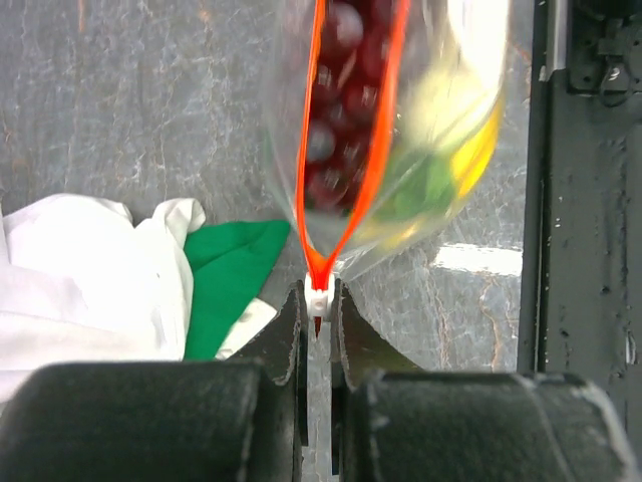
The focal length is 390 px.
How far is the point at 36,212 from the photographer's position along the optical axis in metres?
0.420

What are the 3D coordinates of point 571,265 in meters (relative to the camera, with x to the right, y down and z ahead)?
(0.212, 0.020, 0.338)

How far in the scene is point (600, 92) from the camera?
0.363 m

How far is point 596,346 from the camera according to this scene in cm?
32.0

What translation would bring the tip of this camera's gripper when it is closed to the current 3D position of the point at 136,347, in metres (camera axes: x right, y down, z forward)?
(-0.126, 0.053, 0.114)

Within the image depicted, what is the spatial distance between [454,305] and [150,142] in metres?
0.365

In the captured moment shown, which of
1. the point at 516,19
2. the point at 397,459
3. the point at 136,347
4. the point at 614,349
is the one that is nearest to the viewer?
the point at 397,459

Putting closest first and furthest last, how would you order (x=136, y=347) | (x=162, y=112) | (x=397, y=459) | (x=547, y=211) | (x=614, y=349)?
(x=397, y=459)
(x=136, y=347)
(x=614, y=349)
(x=547, y=211)
(x=162, y=112)

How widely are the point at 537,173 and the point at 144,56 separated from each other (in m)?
0.458

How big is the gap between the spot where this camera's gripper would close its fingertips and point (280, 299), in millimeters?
231

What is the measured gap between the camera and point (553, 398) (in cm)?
3.2

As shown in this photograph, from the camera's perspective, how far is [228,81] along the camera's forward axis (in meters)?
0.441

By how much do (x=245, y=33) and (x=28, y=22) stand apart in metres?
0.309

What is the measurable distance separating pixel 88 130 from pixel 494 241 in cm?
46.1

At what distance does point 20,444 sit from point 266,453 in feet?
0.074

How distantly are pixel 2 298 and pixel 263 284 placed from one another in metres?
0.196

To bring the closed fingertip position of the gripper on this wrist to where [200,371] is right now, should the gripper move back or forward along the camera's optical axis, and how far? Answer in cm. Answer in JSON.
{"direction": "back", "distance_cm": 11.6}

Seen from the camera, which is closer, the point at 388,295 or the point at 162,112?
the point at 388,295

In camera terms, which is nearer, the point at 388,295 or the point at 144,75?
the point at 388,295

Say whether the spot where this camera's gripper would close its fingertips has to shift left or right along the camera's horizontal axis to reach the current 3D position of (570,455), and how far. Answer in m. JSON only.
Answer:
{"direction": "right", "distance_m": 0.020}

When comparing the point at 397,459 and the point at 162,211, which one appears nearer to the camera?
the point at 397,459

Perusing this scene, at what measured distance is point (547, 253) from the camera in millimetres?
346

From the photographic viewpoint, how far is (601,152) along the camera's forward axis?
1.162 ft

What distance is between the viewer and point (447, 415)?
0.103 ft

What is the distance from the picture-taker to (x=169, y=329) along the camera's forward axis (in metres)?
0.276

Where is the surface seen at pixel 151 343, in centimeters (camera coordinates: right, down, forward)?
(-12.2, 7.1, 27.2)

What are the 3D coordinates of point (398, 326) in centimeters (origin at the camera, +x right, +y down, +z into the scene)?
(6.4, 7.5, 35.1)
